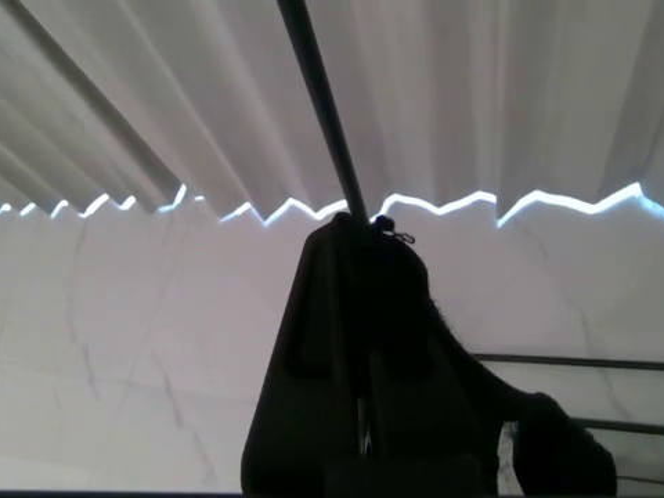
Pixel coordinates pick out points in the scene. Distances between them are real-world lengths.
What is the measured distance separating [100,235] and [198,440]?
98.0cm

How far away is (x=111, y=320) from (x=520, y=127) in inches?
56.41

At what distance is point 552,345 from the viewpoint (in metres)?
1.153

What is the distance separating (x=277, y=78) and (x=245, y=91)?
0.125 m

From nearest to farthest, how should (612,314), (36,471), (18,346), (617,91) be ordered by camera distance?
(617,91) < (612,314) < (36,471) < (18,346)

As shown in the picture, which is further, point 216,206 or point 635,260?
point 216,206

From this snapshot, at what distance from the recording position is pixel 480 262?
1313 mm

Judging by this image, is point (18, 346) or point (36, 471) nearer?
point (36, 471)

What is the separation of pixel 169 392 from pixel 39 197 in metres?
1.171

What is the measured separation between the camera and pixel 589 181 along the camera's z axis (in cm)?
125.5

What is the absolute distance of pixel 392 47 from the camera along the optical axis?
3.332ft

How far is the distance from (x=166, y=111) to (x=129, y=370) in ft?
2.736

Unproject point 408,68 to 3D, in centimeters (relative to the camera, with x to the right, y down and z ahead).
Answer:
(17.7, -41.9, 105.2)

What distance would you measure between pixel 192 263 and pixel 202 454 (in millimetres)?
648

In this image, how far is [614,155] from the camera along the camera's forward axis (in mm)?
1171

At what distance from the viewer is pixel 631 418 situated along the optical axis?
3.388 feet

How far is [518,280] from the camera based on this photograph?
1.261 m

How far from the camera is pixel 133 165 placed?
1.600m

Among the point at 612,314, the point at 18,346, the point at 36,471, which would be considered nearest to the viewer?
the point at 612,314

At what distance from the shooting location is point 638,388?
1.061 meters

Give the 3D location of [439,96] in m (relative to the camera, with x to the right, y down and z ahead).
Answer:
(0.259, -0.372, 1.106)

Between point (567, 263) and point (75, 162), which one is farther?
point (75, 162)

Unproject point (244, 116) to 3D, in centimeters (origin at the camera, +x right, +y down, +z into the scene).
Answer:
(-26.0, -39.0, 131.1)
